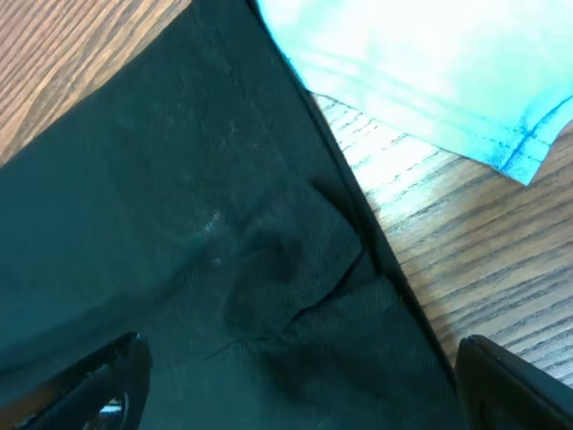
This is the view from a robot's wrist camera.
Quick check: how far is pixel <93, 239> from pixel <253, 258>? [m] Estimated: 0.093 m.
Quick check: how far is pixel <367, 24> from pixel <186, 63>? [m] Estimated: 0.078 m.
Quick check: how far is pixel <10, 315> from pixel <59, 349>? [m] Estimated: 0.038 m.
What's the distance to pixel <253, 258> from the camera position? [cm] 16.6 cm or so.
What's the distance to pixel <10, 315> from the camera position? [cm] Approximately 23.2 cm.
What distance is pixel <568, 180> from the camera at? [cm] That's 12.3 cm.
